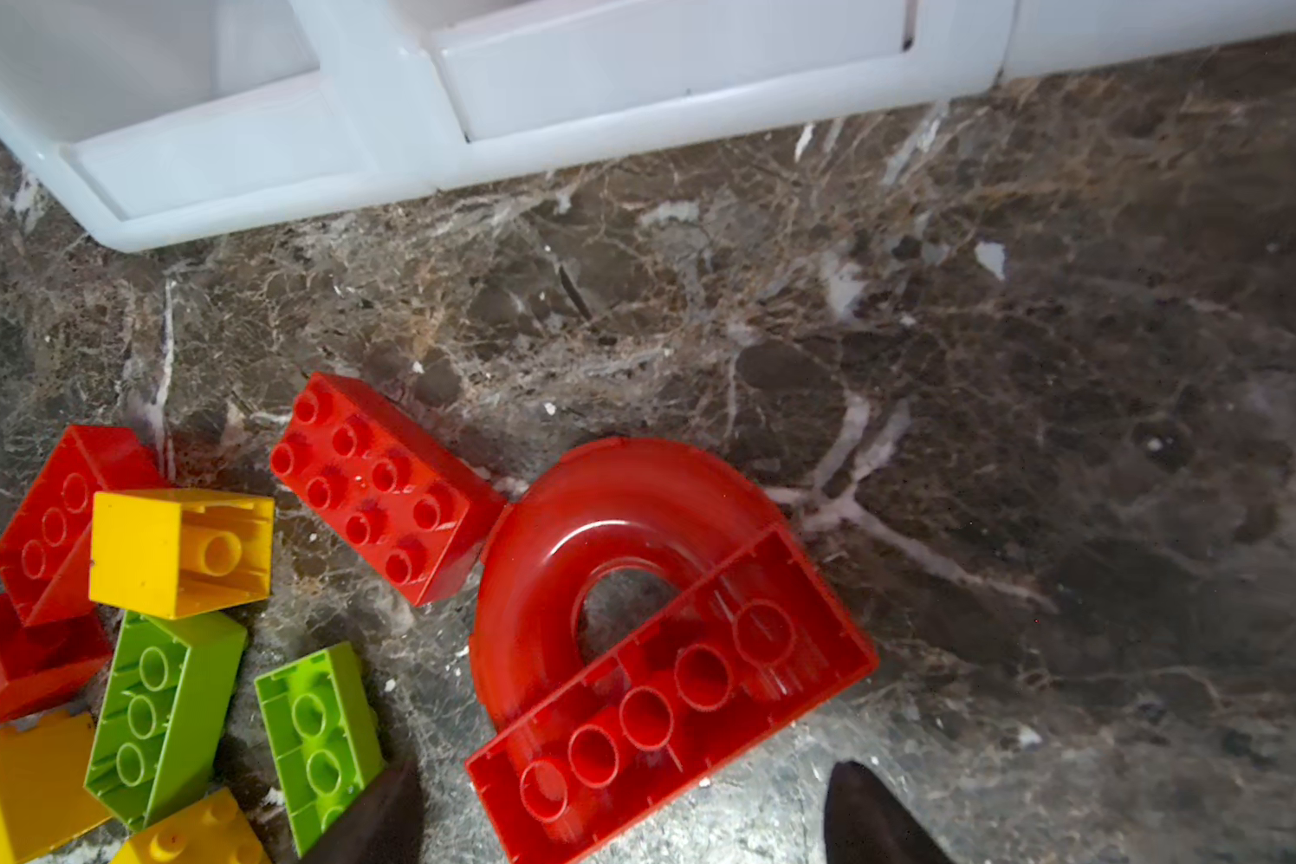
max dimension of the long red studded plastic brick located at (754, 646) (centimetres)	9.3
the long red studded plastic brick located at (754, 646) depth from viewpoint (centimetres)	12.1
the green brick located at (177, 656) camera distance (centimetres)	18.5
